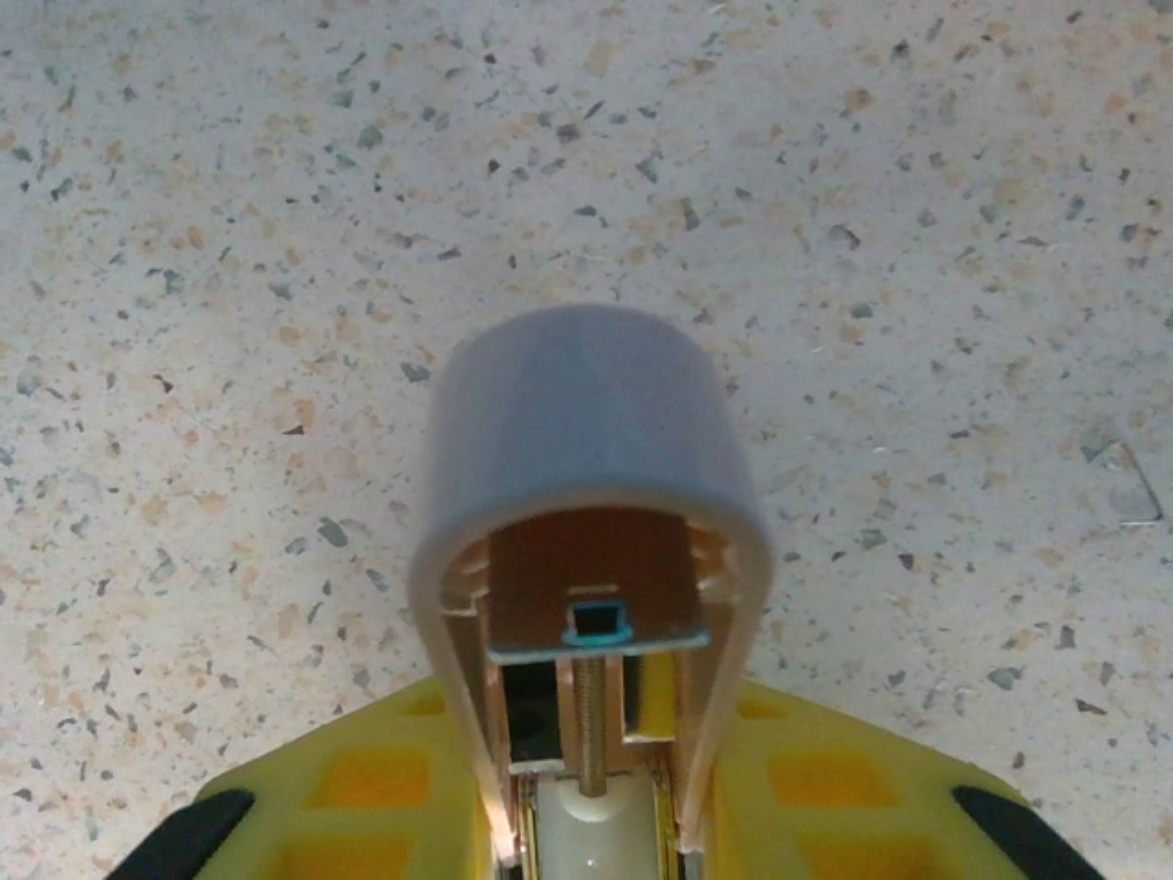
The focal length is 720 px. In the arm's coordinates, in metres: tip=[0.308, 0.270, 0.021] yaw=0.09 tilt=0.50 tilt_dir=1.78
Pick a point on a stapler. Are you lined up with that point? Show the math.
Stapler: pixel (581, 459)
Where the gripper would land: (599, 714)
Error right in the picture ≈ 0.002 m
Error up in the picture ≈ 0.032 m
Picture right, in the arm's axes = (cos(yaw), sin(yaw)) = (cos(0.09), sin(0.09)) = (0.996, 0.090)
Picture up, in the arm's axes = (-sin(yaw), cos(yaw)) = (-0.090, 0.996)
Move = error right × picture right + error up × picture up = 0.002 × (0.996, 0.090) + 0.032 × (-0.090, 0.996) = (-0.001, 0.032) m
New position = tip + move = (0.308, 0.270) + (-0.001, 0.032) = (0.307, 0.302) m
Distance to move = √((-0.001)² + 0.032²) = 0.032 m
Lined up (within 0.02 m)? 0.032 ≥ 0.02, so no
